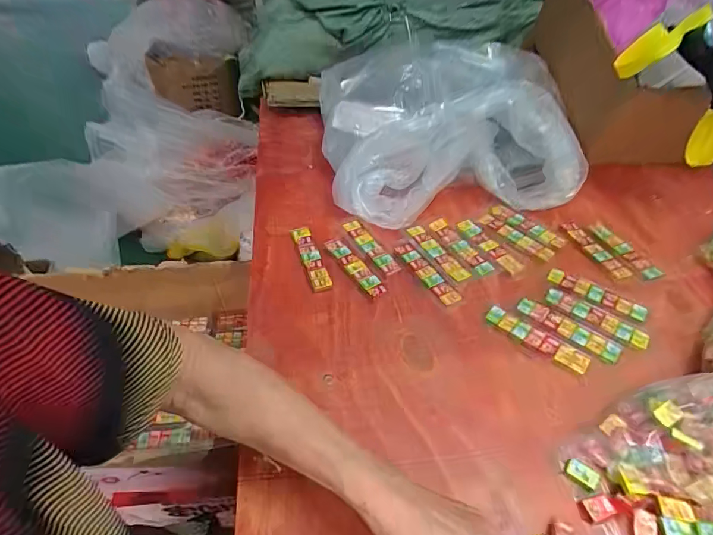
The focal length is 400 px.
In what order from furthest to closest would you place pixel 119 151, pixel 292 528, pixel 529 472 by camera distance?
1. pixel 119 151
2. pixel 529 472
3. pixel 292 528

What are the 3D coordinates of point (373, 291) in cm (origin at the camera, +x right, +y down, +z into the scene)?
(2.1, 3.1, 51.5)

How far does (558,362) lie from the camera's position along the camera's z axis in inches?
17.72

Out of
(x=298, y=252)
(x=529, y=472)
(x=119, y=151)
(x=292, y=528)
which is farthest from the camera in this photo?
(x=119, y=151)

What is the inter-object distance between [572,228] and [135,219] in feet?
4.59

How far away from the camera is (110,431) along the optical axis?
0.28m

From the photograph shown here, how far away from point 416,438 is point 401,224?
31.0 cm

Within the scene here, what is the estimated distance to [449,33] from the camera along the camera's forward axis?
90.3 centimetres

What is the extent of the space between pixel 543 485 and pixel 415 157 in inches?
17.83

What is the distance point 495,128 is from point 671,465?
454 mm

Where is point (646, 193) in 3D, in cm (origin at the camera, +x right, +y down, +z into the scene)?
(49.3, -12.6, 68.3)

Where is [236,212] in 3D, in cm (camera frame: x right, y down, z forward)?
(-42.5, -19.5, 142.4)

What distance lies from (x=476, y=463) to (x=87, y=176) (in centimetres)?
152.4

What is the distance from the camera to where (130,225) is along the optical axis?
4.741ft

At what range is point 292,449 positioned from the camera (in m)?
0.30

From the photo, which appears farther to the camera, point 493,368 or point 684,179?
point 684,179

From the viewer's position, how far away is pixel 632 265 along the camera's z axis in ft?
1.84

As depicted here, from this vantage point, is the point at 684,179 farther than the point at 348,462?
Yes

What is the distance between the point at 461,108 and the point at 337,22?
574mm

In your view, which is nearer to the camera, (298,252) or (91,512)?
(91,512)

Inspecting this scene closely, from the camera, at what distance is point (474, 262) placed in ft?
1.82

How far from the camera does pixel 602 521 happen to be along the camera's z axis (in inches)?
13.45

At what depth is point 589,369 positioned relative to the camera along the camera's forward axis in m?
0.44
